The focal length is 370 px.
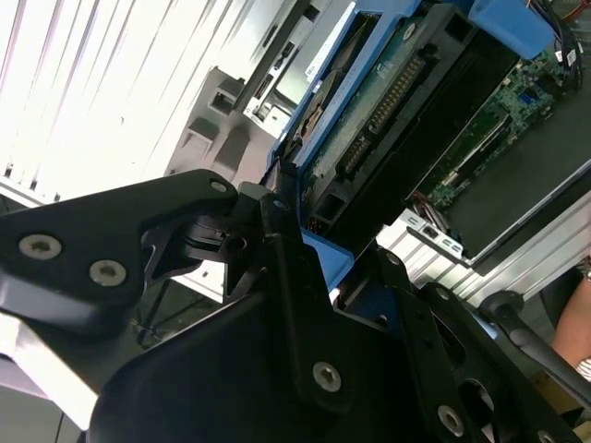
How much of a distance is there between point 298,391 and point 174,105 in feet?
1.736

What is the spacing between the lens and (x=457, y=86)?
0.109 metres

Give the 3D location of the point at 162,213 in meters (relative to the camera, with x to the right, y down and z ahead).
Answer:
(-0.033, -0.001, 0.092)

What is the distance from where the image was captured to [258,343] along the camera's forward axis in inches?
2.94

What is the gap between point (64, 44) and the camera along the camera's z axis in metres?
0.485

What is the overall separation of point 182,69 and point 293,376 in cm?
51.5

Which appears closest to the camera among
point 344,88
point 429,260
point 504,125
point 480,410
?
point 480,410

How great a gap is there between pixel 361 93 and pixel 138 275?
0.103 meters

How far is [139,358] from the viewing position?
6.3cm

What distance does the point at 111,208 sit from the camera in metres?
0.085

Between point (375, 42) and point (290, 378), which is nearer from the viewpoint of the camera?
point (290, 378)

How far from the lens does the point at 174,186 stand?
0.102 m

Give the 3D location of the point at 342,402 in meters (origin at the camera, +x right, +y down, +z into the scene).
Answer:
(0.009, 0.033, 0.065)

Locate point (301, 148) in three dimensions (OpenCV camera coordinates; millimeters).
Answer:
(4, -34, 178)

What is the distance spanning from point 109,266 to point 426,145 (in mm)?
97

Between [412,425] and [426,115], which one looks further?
[426,115]

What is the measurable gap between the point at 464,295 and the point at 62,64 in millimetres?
767

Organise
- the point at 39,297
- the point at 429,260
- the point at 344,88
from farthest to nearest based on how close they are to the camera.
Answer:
the point at 429,260 → the point at 344,88 → the point at 39,297

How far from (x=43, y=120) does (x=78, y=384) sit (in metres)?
0.608

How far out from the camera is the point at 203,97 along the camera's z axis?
1.667 feet

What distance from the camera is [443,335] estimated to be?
114 mm

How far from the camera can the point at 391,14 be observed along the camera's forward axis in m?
0.131

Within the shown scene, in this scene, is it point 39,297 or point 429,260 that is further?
point 429,260
